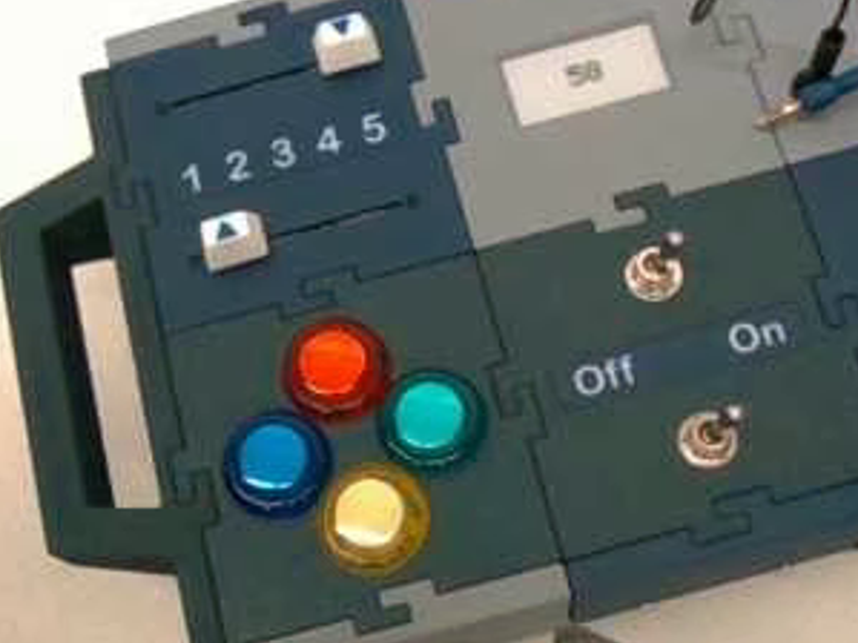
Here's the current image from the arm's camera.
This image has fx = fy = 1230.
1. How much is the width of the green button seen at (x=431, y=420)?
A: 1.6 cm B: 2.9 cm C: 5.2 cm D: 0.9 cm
B
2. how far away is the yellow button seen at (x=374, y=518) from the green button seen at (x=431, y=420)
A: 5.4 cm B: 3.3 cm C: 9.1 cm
B
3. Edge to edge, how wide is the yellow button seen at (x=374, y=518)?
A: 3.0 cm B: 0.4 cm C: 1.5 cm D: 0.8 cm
A
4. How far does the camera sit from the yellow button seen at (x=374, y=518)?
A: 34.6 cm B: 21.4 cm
A
